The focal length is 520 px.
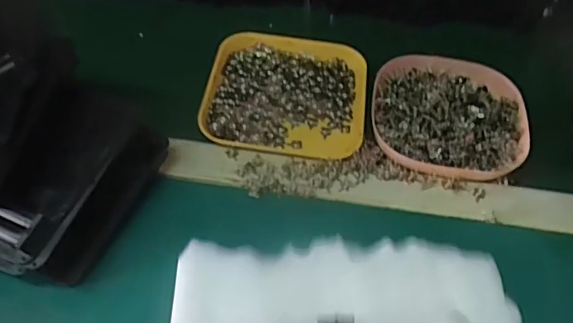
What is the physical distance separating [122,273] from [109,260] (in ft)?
0.048

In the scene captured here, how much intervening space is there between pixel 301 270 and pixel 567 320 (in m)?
0.190

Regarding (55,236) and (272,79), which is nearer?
(55,236)

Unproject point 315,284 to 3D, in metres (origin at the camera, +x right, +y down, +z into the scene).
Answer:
(0.021, 0.087, 0.368)

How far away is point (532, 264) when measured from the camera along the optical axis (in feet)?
1.284

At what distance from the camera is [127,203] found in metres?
0.401

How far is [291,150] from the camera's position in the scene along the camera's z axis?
455mm

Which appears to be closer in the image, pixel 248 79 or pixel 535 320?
pixel 535 320

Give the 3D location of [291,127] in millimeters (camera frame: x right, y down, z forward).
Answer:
(4, -31, 477)

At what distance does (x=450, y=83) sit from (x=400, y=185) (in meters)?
0.113

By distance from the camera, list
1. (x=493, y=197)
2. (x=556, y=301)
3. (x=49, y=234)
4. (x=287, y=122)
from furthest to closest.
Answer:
(x=287, y=122), (x=493, y=197), (x=556, y=301), (x=49, y=234)

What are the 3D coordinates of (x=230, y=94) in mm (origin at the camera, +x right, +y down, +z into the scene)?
(-52, -62, 488)

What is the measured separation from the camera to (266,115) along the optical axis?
481mm

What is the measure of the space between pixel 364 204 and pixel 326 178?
3.8cm

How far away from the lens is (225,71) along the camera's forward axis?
505 millimetres

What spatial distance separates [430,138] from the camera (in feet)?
1.474

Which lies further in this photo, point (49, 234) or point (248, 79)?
point (248, 79)

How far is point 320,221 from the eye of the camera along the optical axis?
40.7cm

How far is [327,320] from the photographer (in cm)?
34.2

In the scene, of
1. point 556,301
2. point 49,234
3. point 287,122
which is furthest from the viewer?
point 287,122

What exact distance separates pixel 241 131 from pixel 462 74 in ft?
0.728

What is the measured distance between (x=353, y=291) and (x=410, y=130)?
158mm

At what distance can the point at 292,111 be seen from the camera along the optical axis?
19.18 inches
